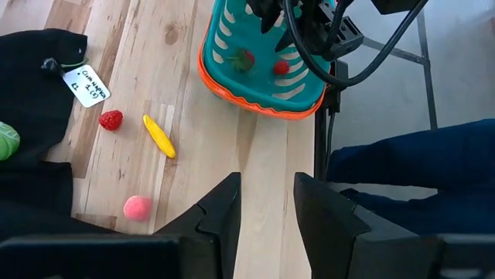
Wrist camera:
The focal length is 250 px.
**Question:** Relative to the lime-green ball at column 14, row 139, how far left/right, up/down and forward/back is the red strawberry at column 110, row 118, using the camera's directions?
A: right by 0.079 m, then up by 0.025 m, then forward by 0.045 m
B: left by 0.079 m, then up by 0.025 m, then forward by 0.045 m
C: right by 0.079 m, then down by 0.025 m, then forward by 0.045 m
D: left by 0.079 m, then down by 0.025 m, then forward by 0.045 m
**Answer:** A

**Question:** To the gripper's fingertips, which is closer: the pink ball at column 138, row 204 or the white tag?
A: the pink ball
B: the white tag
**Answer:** A

